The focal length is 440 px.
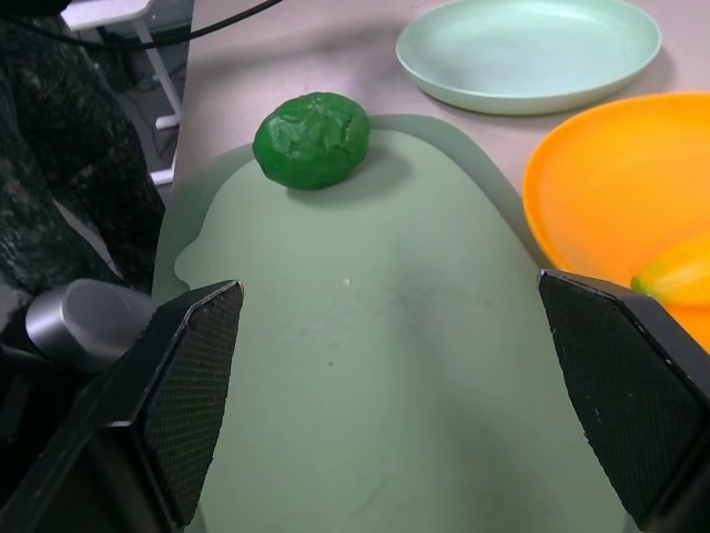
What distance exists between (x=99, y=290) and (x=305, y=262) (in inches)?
9.56

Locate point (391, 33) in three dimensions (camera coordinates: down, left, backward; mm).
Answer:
(-216, -39, -405)

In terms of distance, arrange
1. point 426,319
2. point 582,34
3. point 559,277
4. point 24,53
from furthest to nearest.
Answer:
point 24,53 > point 582,34 > point 426,319 > point 559,277

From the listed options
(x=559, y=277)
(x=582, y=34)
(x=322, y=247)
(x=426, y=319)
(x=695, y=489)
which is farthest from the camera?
(x=582, y=34)

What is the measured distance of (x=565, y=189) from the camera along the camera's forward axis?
9.11 inches

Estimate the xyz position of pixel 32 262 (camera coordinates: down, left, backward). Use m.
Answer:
(-0.003, 0.383, -0.524)

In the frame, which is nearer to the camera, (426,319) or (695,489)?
(695,489)

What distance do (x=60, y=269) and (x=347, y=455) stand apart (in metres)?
0.54

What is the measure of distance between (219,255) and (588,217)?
19.6 centimetres

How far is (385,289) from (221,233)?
0.341ft

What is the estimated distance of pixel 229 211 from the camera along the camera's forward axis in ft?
0.87

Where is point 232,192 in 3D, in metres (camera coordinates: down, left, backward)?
(-0.046, 0.073, -0.275)

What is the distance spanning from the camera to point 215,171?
0.964 ft

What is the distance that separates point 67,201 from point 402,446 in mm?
694

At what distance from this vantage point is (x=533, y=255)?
21.1 cm

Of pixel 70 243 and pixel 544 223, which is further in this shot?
pixel 70 243

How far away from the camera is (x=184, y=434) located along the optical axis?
0.07 metres

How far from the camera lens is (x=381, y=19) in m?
0.43

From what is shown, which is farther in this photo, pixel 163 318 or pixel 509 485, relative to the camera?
pixel 509 485

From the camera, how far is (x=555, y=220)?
0.22 metres

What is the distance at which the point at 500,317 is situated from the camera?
192 mm

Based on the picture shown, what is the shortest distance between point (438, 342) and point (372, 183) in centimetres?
11.3

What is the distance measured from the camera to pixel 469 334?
0.619ft
